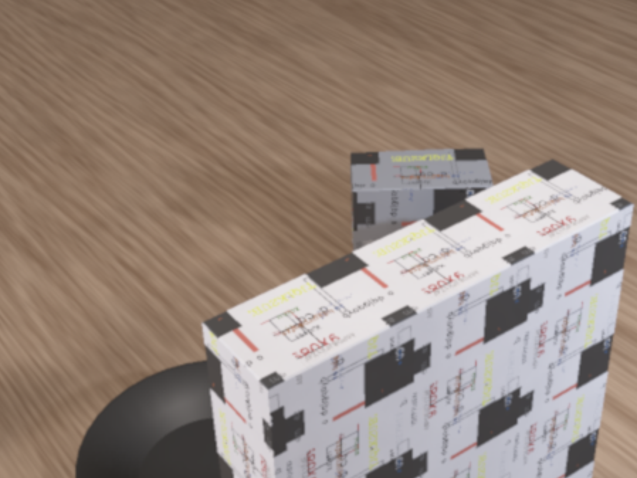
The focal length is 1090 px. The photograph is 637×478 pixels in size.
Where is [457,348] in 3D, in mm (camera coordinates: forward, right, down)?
(522, 65, 51)

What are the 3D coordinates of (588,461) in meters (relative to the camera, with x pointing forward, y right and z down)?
(0.657, 0.156, 0.129)

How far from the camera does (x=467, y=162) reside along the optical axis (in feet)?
3.147

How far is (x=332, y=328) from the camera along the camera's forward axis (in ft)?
1.584

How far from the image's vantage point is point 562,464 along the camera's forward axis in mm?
640

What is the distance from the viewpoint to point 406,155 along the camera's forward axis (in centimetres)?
97.2

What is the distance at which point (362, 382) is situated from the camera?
49.0cm

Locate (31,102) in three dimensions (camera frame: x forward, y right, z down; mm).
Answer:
(1234, -331, -157)

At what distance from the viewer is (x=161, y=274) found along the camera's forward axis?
96.9cm

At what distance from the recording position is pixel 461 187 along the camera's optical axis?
3.050 feet

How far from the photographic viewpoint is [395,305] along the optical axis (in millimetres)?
494

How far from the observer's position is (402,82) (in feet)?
4.055
